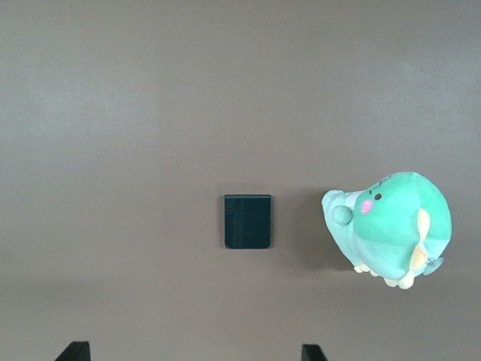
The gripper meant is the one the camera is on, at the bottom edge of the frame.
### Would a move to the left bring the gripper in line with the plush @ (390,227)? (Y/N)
N

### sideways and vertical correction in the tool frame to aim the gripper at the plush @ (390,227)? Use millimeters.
right: 196 mm, then up: 27 mm

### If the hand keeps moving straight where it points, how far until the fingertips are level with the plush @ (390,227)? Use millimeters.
about 229 mm

